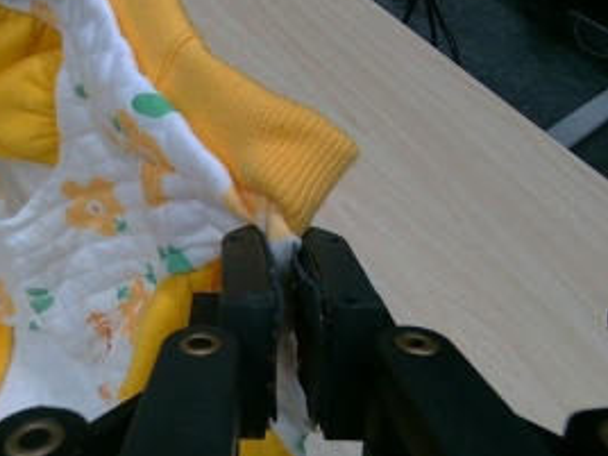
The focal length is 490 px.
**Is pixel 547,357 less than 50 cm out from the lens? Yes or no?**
Yes

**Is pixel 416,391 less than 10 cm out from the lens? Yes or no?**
Yes

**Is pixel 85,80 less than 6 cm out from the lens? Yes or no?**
No

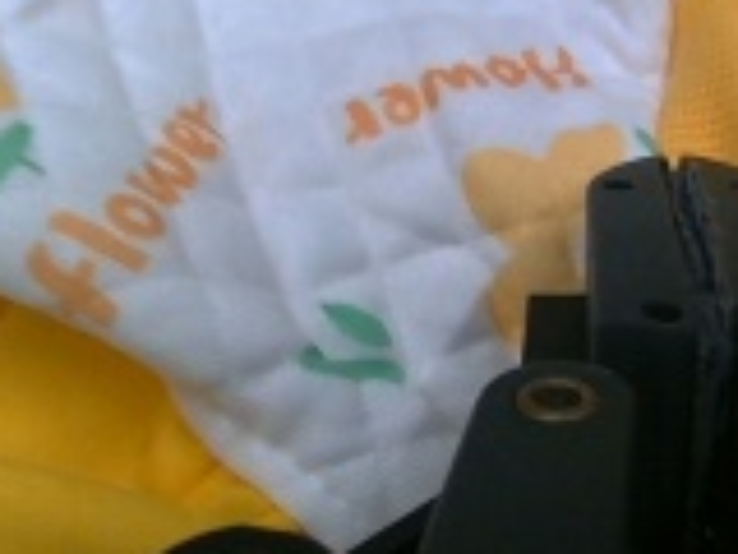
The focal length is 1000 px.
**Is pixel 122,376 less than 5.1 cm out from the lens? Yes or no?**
No

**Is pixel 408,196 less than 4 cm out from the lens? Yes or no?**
No

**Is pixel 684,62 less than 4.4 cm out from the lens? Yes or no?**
No

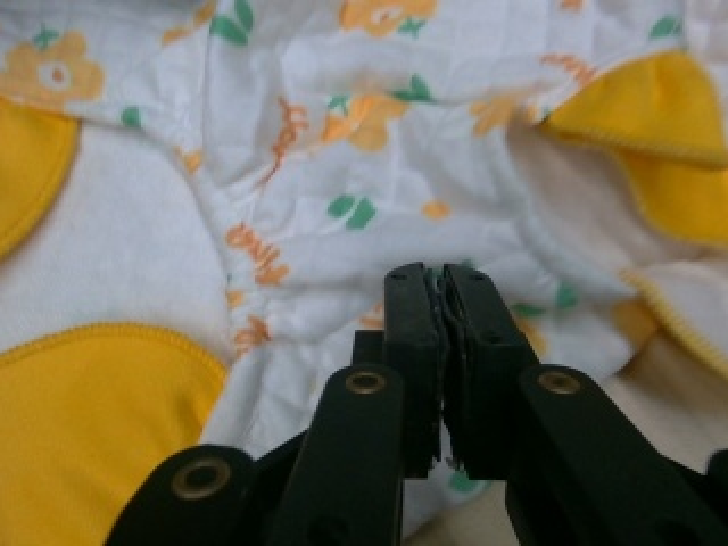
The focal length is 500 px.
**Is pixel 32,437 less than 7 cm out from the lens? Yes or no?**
No

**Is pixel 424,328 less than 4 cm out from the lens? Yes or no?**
No

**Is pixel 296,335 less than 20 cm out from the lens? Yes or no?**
Yes

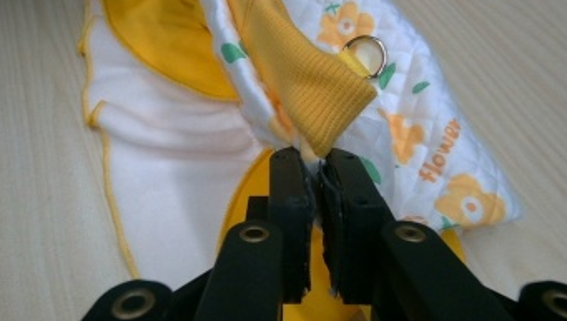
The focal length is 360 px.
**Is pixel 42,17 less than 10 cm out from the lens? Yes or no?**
No

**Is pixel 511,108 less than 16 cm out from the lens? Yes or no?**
No

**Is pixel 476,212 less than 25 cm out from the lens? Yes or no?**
Yes

